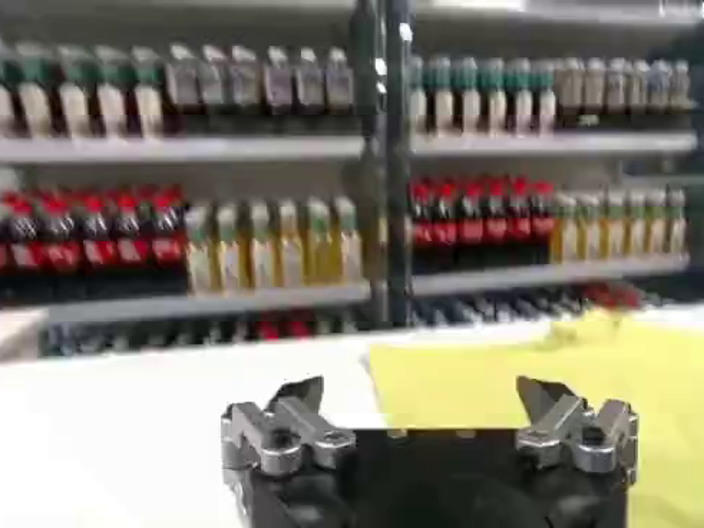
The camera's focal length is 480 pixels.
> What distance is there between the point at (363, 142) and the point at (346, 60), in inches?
8.3 inches
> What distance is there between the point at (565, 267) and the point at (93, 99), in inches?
48.9 inches
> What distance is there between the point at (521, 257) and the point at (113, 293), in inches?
41.0 inches
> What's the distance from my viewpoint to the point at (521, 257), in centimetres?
129.6 centimetres
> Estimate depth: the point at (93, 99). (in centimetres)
110.5 centimetres
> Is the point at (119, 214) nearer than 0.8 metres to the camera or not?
Nope
